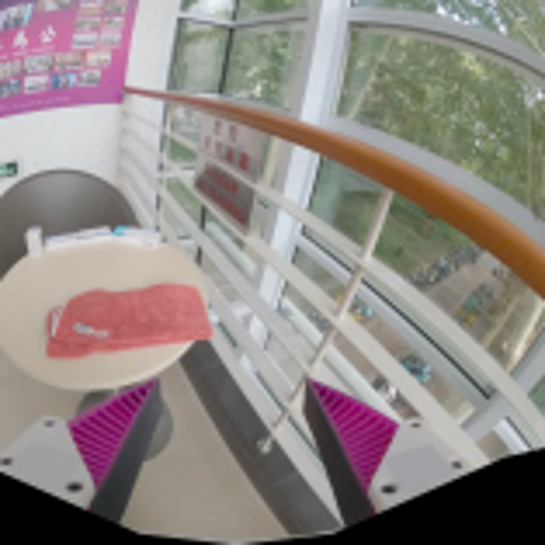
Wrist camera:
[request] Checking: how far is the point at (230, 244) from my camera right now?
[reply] About 321.2 centimetres
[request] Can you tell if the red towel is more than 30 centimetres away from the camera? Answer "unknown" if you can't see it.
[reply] Yes
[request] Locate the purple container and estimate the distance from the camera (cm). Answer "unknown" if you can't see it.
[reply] unknown
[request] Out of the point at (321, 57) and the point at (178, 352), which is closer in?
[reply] The point at (178, 352)
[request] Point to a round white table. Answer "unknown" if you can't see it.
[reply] (57, 286)
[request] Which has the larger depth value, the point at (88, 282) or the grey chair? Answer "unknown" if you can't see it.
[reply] The grey chair
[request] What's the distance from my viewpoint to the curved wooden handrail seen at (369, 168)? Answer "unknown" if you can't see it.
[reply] About 47.4 centimetres
